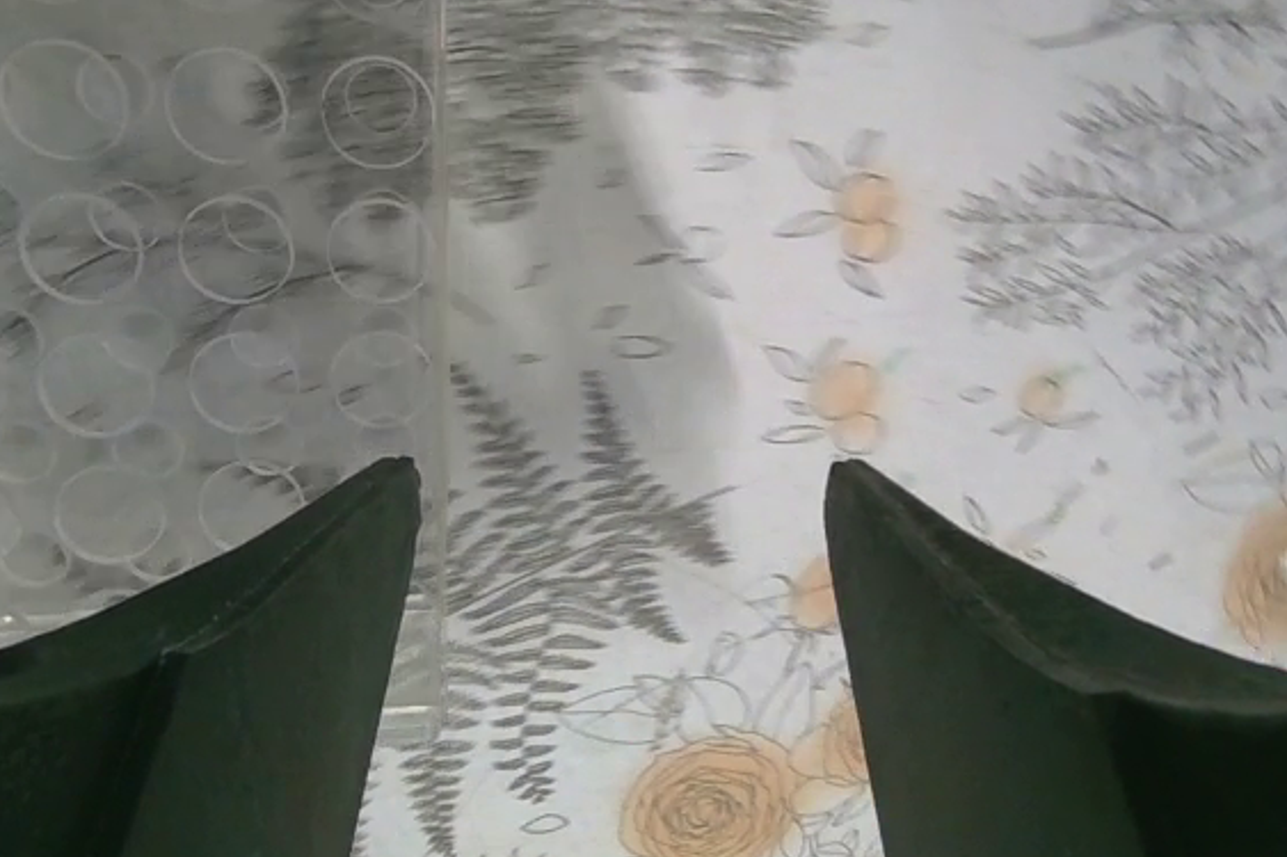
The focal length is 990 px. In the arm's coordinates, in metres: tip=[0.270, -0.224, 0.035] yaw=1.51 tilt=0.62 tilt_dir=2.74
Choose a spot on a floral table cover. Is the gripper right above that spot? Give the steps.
Floral table cover: pixel (1027, 161)
Spot straight below the gripper: (586, 404)
Gap right in the image ≈ 0.084 m
Gap up in the image ≈ 0.041 m
Image right, in the arm's axes = (cos(yaw), sin(yaw)) = (cos(1.51), sin(1.51)) = (0.061, 0.998)
Image up, in the arm's axes = (-sin(yaw), cos(yaw)) = (-0.998, 0.061)
Move = gap right × image right + gap up × image up = 0.084 × (0.061, 0.998) + 0.041 × (-0.998, 0.061) = (-0.036, 0.086) m
New position = tip + move = (0.270, -0.224) + (-0.036, 0.086) = (0.234, -0.138) m
Length of the move = √((-0.036)² + 0.086²) = 0.093 m
Lined up (within 0.02 m)? 0.093 ≥ 0.02, so no
